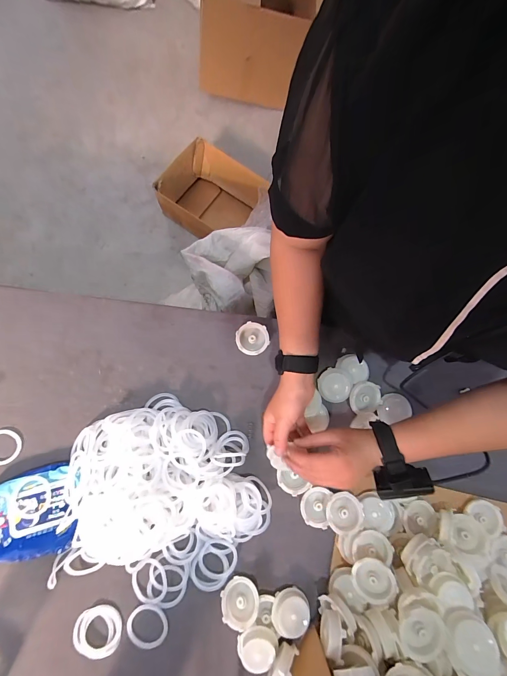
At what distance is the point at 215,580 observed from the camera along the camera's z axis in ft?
1.520

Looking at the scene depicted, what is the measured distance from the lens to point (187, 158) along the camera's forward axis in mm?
1372

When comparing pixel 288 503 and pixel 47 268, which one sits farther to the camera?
pixel 47 268

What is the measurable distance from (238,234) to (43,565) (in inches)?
30.98

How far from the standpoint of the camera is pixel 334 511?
0.483 m

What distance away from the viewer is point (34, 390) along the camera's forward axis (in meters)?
0.524

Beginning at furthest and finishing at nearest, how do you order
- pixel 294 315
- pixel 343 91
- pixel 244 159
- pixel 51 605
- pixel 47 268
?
pixel 244 159
pixel 47 268
pixel 51 605
pixel 294 315
pixel 343 91

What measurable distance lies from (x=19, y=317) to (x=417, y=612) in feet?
2.485

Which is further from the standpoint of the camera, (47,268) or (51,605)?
(47,268)

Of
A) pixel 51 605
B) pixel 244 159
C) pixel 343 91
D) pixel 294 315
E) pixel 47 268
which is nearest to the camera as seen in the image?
pixel 343 91

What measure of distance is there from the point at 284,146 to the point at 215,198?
1250 mm

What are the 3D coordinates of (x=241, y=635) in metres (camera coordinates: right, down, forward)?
(-0.017, 0.429, 0.436)

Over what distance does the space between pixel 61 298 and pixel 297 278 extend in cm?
44.8

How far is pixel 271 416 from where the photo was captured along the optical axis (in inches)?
17.03

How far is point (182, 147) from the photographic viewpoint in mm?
1642

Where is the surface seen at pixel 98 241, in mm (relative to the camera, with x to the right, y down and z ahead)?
(-721, -451, 1407)

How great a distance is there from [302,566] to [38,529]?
409mm

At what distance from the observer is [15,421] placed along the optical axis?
0.513 metres

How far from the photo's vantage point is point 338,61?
187mm

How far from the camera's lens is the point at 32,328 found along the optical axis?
21.53 inches

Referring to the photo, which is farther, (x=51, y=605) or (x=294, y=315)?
(x=51, y=605)

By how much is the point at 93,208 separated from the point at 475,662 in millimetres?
1788

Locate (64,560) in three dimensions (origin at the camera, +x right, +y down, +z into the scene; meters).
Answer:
(-0.276, 0.324, 0.440)
